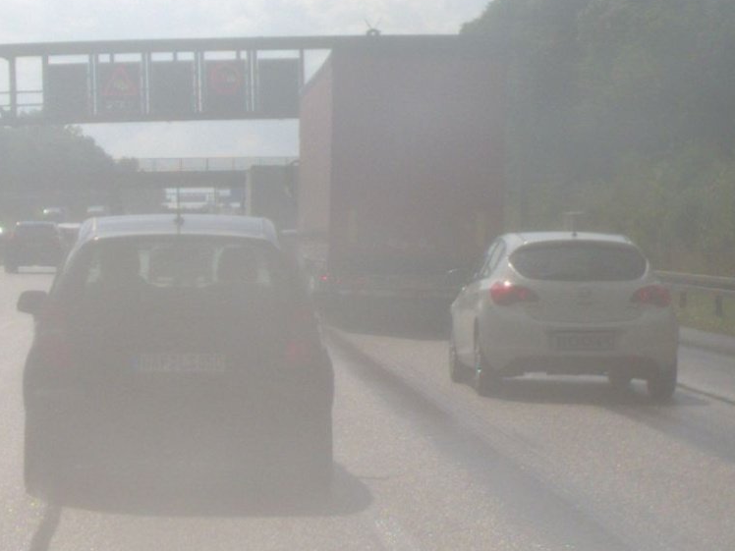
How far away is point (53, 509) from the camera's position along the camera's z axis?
1774cm

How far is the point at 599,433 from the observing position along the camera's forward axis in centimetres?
2476

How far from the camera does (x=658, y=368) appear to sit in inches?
1147

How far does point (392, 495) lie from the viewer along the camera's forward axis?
18744mm

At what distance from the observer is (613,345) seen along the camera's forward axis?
29231mm

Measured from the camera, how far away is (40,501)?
1794cm

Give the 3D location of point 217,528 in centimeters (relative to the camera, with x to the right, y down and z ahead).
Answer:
(-74, 125, 1666)

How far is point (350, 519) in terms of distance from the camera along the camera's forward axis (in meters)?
17.5

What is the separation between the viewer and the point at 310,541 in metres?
16.2

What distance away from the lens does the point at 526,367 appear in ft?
95.9
